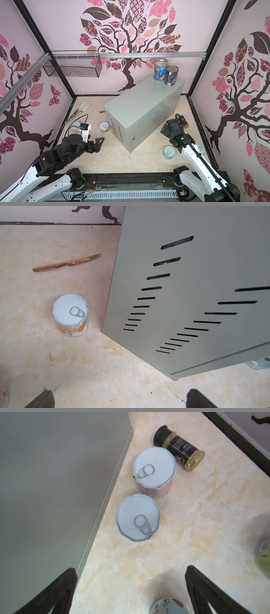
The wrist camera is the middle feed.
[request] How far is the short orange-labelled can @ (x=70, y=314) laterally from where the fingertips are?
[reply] Lining my fingers up with the short orange-labelled can @ (x=70, y=314) takes a sideways move of 0.099 m left.
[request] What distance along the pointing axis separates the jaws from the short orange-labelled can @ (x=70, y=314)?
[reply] In the gripper's forward direction, the gap from the tips to the short orange-labelled can @ (x=70, y=314) measures 0.213 m.
